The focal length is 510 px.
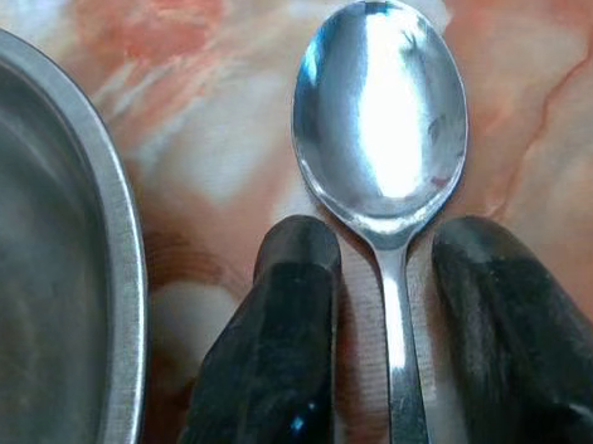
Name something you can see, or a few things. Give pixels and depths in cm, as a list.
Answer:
- spoon [384, 125]: 12.0 cm

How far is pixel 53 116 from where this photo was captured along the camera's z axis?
4.10 inches

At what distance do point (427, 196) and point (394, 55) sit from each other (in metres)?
0.038

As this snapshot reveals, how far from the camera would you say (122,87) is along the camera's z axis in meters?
0.144

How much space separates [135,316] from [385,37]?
9.6 cm

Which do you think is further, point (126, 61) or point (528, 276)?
point (126, 61)

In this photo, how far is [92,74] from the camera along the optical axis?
15.0 centimetres

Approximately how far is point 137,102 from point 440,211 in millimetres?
85

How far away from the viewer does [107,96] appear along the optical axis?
0.144 m

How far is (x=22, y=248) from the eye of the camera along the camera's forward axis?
11.3 centimetres

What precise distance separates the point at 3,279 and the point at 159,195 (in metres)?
0.037

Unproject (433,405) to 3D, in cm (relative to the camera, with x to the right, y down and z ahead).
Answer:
(2.4, 3.1, 8.5)

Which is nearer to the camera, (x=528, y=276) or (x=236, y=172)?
(x=528, y=276)

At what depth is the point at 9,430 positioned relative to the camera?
0.094 meters

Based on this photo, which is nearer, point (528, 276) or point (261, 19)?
point (528, 276)

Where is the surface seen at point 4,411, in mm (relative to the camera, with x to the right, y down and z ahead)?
(-53, 34, 95)

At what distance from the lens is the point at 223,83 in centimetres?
13.3

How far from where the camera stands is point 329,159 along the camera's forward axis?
0.126 m
